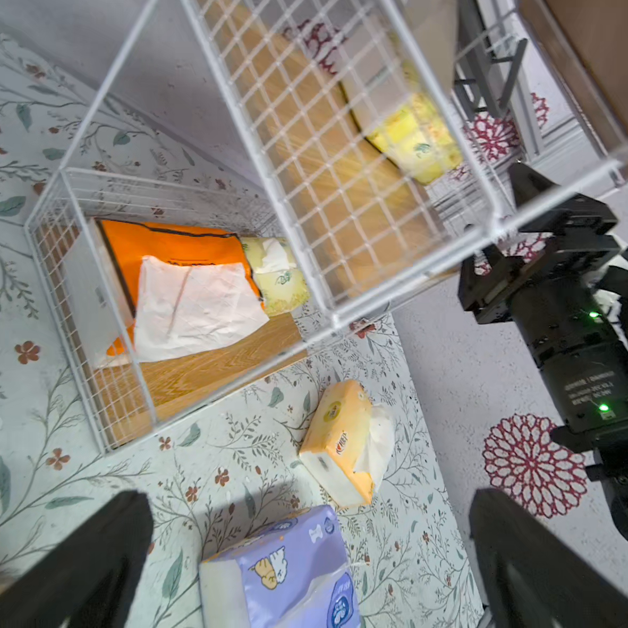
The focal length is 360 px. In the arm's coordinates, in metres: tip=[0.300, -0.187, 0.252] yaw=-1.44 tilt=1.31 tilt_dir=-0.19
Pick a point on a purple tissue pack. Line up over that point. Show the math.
Purple tissue pack: pixel (279, 580)
Spot straight below the gripper: (16, 571)
Gap right in the image: about 0.168 m
Gap up in the image: about 0.002 m
Image right, in the arm's axes = (cos(yaw), sin(yaw)) = (cos(-1.44), sin(-1.44)) = (0.130, -0.991)
Image up, in the arm's axes = (-sin(yaw), cos(yaw)) = (0.991, 0.130)
Move = gap right * image right + gap up * image up = 0.168 * (0.130, -0.991) + 0.002 * (0.991, 0.130) = (0.024, -0.166) m
Target = tip + move = (0.300, -0.187) + (0.024, -0.166) = (0.324, -0.353) m
Length of the move = sqrt(0.024^2 + (-0.166)^2) = 0.168 m
Lined up already (within 0.02 m)? 0.168 >= 0.02, so no
